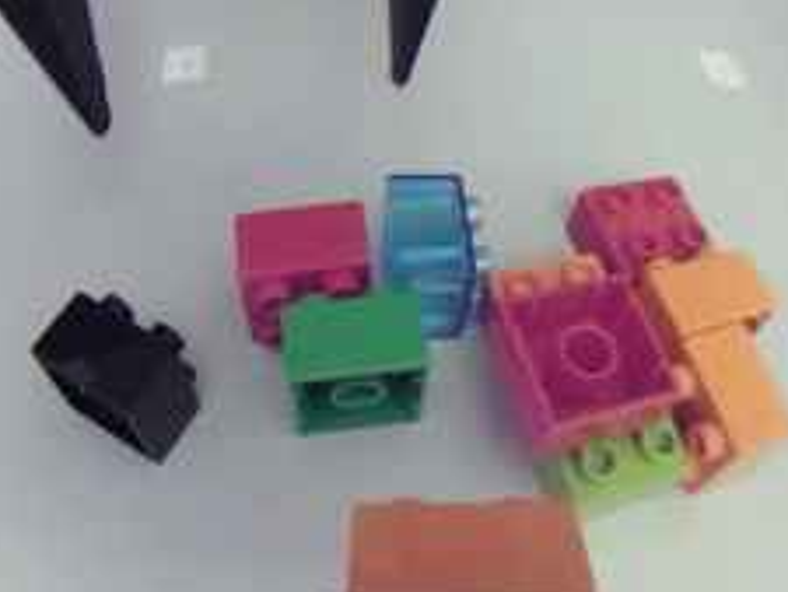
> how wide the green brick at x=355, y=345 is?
Around 1.2 in across.
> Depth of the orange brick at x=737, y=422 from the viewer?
Roughly 6.9 in.
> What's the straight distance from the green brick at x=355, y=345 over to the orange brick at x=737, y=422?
Just about 3.5 in.
